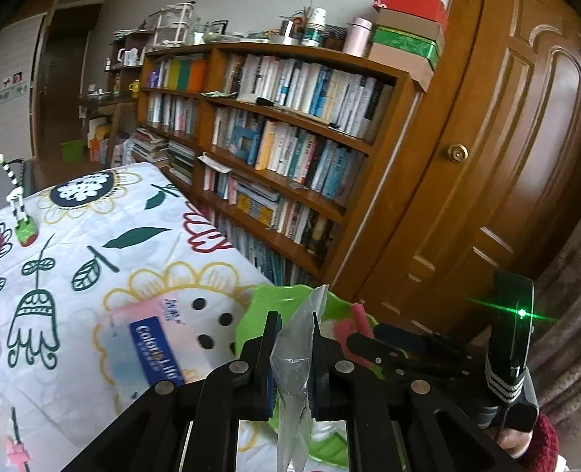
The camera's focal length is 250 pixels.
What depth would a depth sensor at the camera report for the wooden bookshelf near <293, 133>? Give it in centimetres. 87.5 cm
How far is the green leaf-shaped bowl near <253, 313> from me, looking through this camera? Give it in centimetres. 24.5 cm
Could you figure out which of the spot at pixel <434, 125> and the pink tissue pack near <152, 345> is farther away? the spot at pixel <434, 125>
